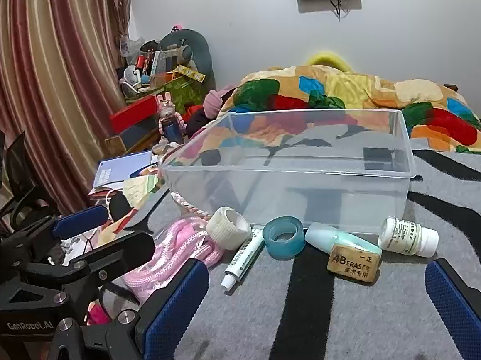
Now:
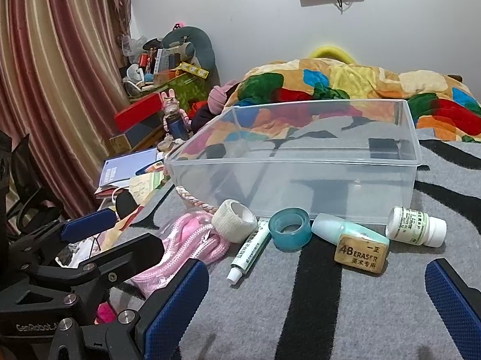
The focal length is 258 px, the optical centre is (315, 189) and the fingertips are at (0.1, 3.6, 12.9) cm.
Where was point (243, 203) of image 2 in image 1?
[238, 211]
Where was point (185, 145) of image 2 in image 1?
[180, 149]
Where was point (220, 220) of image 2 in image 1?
[215, 227]
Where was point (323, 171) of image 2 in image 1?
[318, 179]
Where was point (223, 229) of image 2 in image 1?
[218, 236]
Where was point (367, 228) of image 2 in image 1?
[360, 238]
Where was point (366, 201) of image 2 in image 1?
[359, 211]
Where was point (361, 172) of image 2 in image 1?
[355, 181]
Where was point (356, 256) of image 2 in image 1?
[349, 265]
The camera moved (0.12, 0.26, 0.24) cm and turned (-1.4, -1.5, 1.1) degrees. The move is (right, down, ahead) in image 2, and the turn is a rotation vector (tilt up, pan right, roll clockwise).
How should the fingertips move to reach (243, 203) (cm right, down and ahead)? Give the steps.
Match in image 1: (238, 211)
Lens distortion: small
Corrected for the turn = (238, 211) rotated by (1.4, 1.5, -1.1) degrees = (246, 206)
Shift in x = 246 - 243 = 3 px, too small to triangulate
Depth by eye: about 26.4 cm
Right of the camera: about -7.6 cm
Down from the camera: about 1.5 cm
From the fingertips = (right, down, depth) - fingertips = (-7.6, 1.5, 26.4) - (0.1, 3.6, 12.9) = (-7.7, -2.1, 13.5) cm
Between the fingers? no
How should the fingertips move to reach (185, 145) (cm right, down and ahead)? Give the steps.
Match in image 1: (180, 149)
Lens distortion: too large to triangulate
Depth by eye: about 27.0 cm
Right of the camera: about -15.2 cm
Down from the camera: about -5.2 cm
From the fingertips = (right, down, depth) - fingertips = (-15.2, -5.2, 27.0) - (0.1, 3.6, 12.9) = (-15.3, -8.8, 14.1) cm
Between the fingers? no
